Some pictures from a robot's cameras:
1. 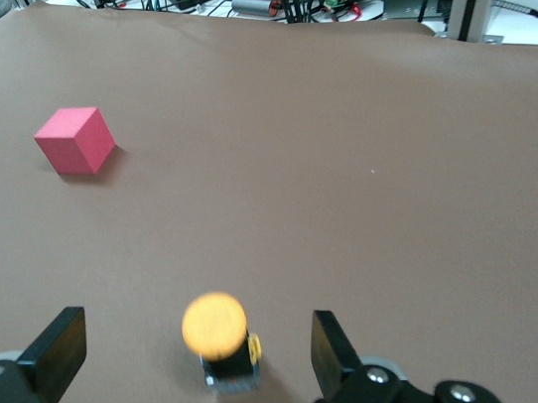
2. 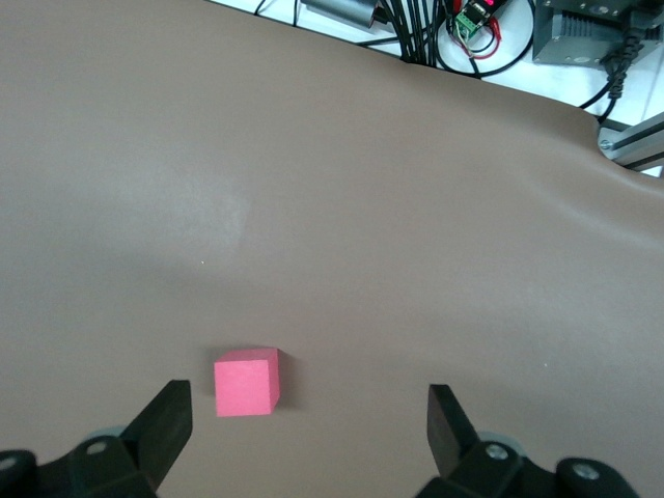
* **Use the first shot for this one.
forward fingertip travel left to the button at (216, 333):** 5 cm
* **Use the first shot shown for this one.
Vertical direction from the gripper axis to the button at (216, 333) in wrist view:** down
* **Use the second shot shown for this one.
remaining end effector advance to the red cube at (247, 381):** 26 cm
